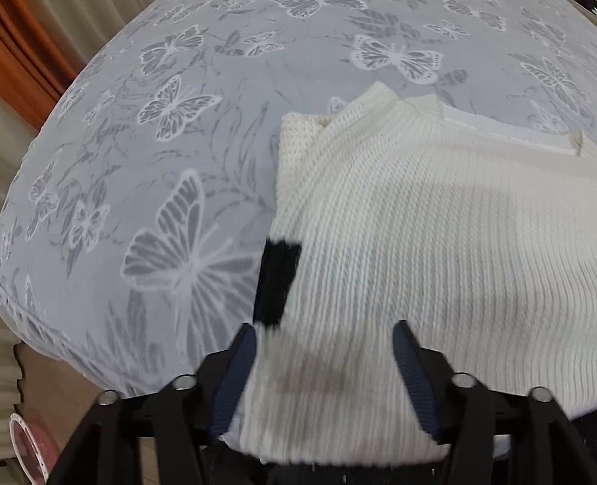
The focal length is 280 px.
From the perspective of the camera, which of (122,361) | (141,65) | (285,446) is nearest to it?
(285,446)

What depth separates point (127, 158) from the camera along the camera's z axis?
0.27 metres

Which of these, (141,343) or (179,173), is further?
(179,173)

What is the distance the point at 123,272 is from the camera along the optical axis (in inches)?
8.57

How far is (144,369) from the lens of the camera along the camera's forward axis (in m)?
0.19

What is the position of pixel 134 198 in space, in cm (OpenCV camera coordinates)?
(-16.2, -4.4, 24.3)

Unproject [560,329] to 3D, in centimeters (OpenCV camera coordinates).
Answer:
(16.2, 5.4, 11.2)

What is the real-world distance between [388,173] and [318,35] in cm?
26.2

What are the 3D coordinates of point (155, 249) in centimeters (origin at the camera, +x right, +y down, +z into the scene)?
(-12.2, 0.5, 21.9)

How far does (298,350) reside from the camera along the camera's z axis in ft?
0.44

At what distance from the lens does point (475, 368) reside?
123 millimetres

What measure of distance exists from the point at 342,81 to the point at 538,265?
0.25m

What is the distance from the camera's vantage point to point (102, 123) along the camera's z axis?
0.31m

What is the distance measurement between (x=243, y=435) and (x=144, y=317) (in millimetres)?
130

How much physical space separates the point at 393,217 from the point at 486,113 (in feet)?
0.63

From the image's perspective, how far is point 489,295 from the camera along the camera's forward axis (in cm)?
13.3

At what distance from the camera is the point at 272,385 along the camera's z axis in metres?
0.13

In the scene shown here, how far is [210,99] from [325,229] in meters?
0.22

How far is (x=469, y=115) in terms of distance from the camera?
0.728 feet

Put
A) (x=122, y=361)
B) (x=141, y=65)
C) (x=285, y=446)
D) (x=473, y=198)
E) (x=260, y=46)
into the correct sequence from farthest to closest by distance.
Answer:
(x=141, y=65)
(x=260, y=46)
(x=122, y=361)
(x=473, y=198)
(x=285, y=446)

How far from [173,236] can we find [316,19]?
0.36 metres

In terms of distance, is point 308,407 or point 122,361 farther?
point 122,361
